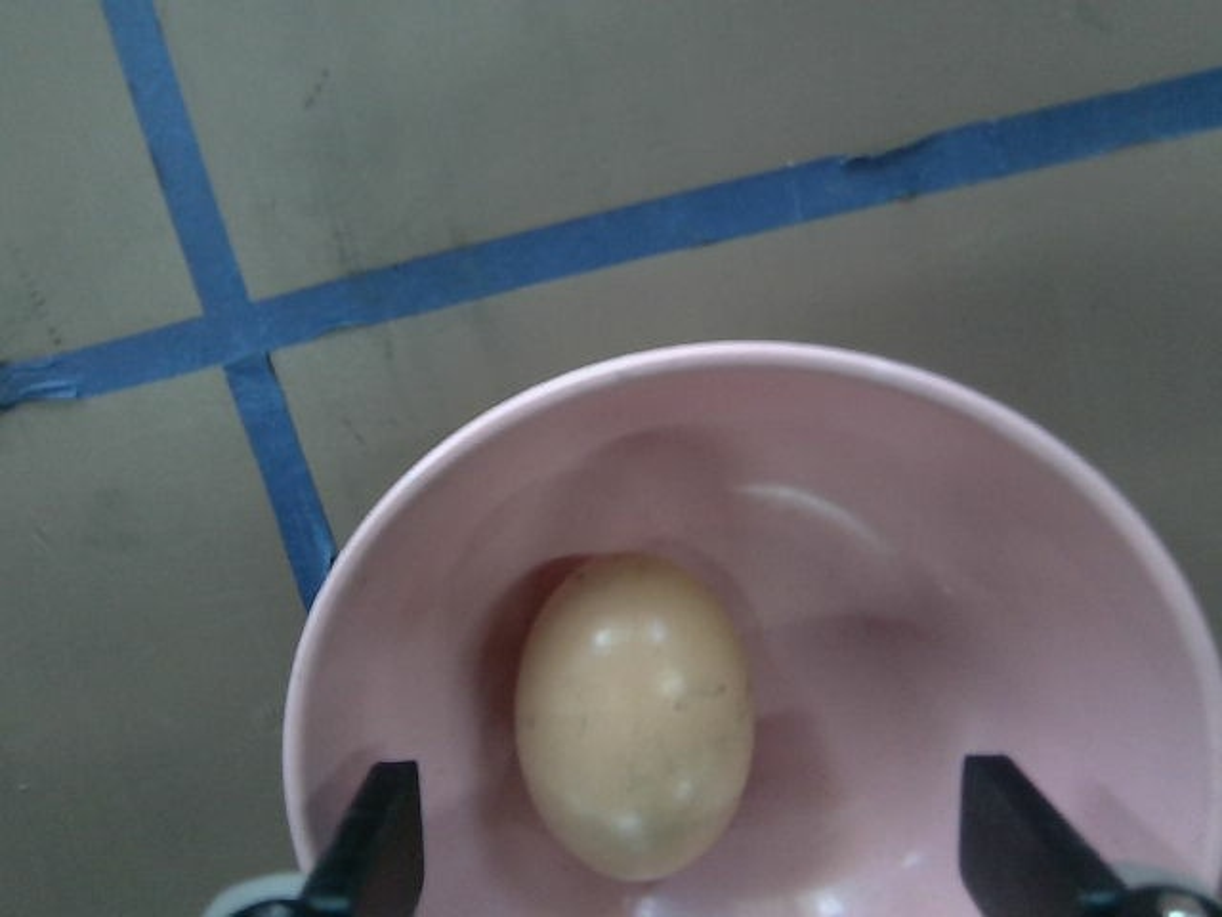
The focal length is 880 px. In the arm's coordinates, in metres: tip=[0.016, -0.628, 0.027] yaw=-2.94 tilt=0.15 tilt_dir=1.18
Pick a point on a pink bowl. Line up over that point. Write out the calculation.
Pink bowl: at (917, 537)
Where the gripper would land: (684, 778)
Error right in the image ~ 0.041 m
Error up in the image ~ 0.044 m
Image right, in the arm's axes = (cos(yaw), sin(yaw)) = (cos(-2.94), sin(-2.94)) = (-0.980, -0.200)
Image up, in the arm's axes = (-sin(yaw), cos(yaw)) = (0.200, -0.980)
Move = error right * image right + error up * image up = 0.041 * (-0.980, -0.200) + 0.044 * (0.200, -0.980) = (-0.031, -0.051) m
Target = tip + move = (0.016, -0.628) + (-0.031, -0.051) = (-0.015, -0.679) m
Distance to move = sqrt((-0.031)**2 + (-0.051)**2) = 0.060 m
Lined up to begin with (within 0.02 m)? 0.060 >= 0.02, so no
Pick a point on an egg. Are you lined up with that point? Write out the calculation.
Egg: at (631, 713)
Where the gripper would land: (684, 778)
Error right in the image ~ -0.009 m
Error up in the image ~ 0.017 m
Image right, in the arm's axes = (cos(yaw), sin(yaw)) = (cos(-2.94), sin(-2.94)) = (-0.980, -0.200)
Image up, in the arm's axes = (-sin(yaw), cos(yaw)) = (0.200, -0.980)
Move = error right * image right + error up * image up = -0.009 * (-0.980, -0.200) + 0.017 * (0.200, -0.980) = (0.012, -0.015) m
Target = tip + move = (0.016, -0.628) + (0.012, -0.015) = (0.028, -0.643) m
Distance to move = sqrt(0.012**2 + (-0.015)**2) = 0.019 m
Lined up (within 0.02 m)? 0.019 < 0.02, so yes
